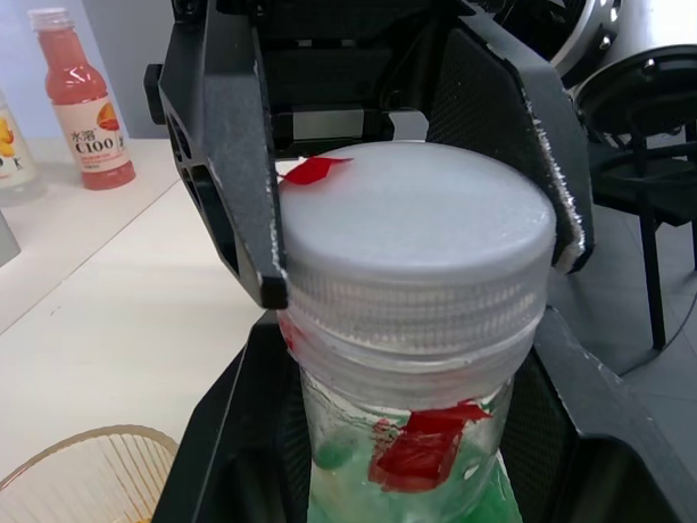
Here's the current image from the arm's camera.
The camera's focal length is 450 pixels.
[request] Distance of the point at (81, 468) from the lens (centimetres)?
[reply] 15.6 centimetres
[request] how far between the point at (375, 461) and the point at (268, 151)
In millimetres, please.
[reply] 46 millimetres
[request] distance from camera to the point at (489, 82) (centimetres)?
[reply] 7.9 centimetres
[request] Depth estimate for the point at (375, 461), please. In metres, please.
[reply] 0.062 metres
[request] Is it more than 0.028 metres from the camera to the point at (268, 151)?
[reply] yes
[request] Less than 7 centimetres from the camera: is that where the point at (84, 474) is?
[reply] no
